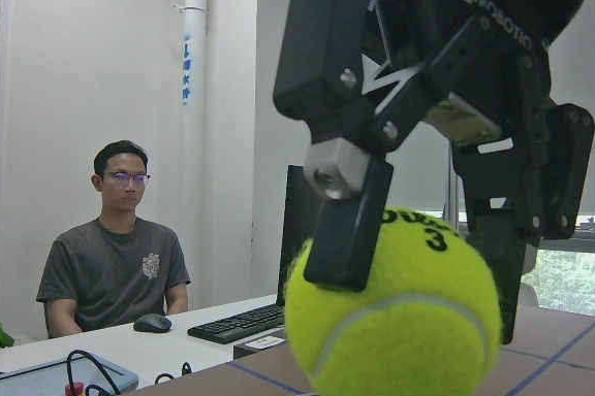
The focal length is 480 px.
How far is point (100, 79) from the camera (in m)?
2.437
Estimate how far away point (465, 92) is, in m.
0.164
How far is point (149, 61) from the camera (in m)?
2.632
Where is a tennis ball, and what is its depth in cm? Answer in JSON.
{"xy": [399, 351], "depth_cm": 12.4}
